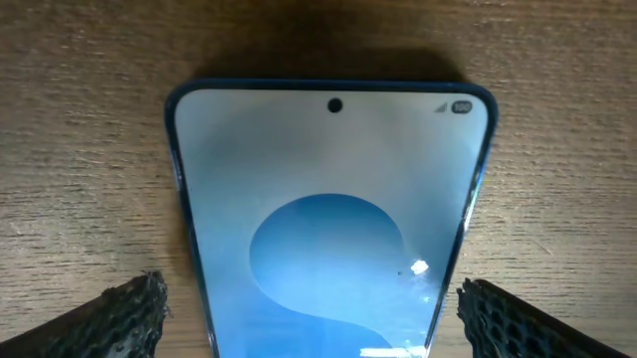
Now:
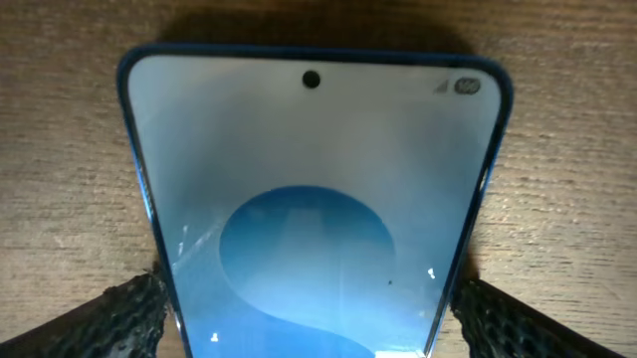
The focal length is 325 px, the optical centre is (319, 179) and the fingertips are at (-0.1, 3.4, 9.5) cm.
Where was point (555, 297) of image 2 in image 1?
[495, 256]
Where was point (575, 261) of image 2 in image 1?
[508, 219]
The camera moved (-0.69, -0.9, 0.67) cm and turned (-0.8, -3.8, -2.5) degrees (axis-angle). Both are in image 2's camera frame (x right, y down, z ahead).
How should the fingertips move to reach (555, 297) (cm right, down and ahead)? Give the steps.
Match in image 1: (495, 256)
Lens distortion: small
With the camera's turn undone = (495, 256) rotated by (0.8, 3.8, 2.5) degrees = (520, 262)
Shift in x = 520 - 555 = -35 px
Pixels from centre = 520 - 319 = 201 px
Depth = (focal length * move right - pixels from centre * move ahead) / shift = (325 * (-0.69) - 201 * 0.67) / (-35) = (-224.25 - 134.67) / (-35) = -358.92 / (-35) = 10.3 cm
Right of the camera = (x - centre x) * depth / focal length = (555 - 319) * 10.3 / 325 = 7.5 cm
Down from the camera = (y - centre y) * depth / focal length = (297 - 179) * 10.3 / 325 = 3.7 cm
From the fingertips = (right, down, depth) - fingertips = (7.5, 3.7, 10.3) - (-0.1, 3.4, 9.5) = (7.6, 0.3, 0.8) cm
Between the fingers? no
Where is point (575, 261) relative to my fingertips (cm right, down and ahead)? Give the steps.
Match in image 1: (508, 219)
Lens distortion: small
With the camera's turn undone = (508, 219) rotated by (0.8, 3.8, 2.5) degrees = (536, 225)
Shift in x = 536 - 575 = -39 px
Pixels from centre = 536 - 319 = 217 px
Depth = (focal length * move right - pixels from centre * move ahead) / shift = (325 * (-0.69) - 217 * 0.67) / (-39) = (-224.25 - 145.39) / (-39) = -369.64 / (-39) = 9.5 cm
Right of the camera = (x - centre x) * depth / focal length = (575 - 319) * 9.5 / 325 = 7.5 cm
Down from the camera = (y - centre y) * depth / focal length = (261 - 179) * 9.5 / 325 = 2.4 cm
From the fingertips = (right, down, depth) - fingertips = (7.5, 2.4, 9.5) - (-0.1, 3.4, 9.5) = (7.6, -1.0, 0.0) cm
Between the fingers? no
